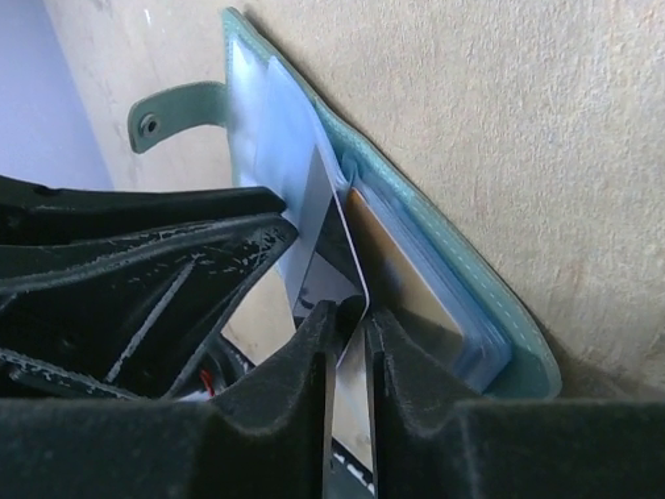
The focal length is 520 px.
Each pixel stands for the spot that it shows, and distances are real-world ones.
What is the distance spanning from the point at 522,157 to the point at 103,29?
1.229ft

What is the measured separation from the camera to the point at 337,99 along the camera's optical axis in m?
0.150

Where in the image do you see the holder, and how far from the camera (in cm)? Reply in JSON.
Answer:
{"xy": [508, 325], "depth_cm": 11.3}

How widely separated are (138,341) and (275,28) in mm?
111

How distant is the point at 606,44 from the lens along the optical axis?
7.8 centimetres

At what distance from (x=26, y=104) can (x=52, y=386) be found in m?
0.588

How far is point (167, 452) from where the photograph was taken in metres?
0.033

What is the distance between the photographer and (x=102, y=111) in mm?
531

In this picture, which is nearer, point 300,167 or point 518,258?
point 518,258

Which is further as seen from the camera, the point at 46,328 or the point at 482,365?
the point at 46,328

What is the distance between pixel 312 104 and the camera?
0.151 m

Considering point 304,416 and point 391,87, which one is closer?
point 304,416

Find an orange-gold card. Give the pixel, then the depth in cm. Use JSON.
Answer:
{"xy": [402, 278], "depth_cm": 13.3}

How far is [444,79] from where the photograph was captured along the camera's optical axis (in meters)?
0.111

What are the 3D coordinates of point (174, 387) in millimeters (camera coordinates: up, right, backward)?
(-48, -55, -180)

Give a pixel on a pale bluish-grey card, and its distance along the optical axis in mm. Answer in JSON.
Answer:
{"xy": [323, 233], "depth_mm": 163}

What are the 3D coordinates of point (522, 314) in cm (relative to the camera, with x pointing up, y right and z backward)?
(-1.4, 4.2, -11.1)

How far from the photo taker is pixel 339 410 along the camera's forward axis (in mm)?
248

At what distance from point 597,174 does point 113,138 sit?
0.524 m

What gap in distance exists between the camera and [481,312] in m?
0.118
